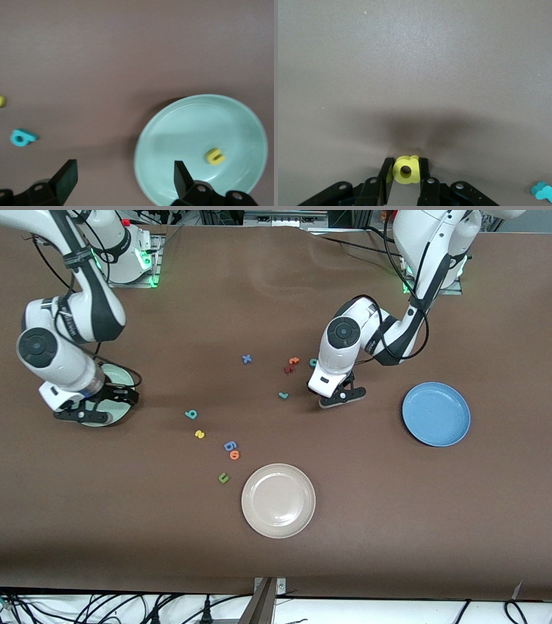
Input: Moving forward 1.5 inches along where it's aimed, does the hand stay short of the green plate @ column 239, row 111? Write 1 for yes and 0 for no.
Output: 1
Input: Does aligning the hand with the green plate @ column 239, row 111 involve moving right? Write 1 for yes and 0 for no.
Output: 1
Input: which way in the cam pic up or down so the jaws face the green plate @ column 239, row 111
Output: That's a move up.
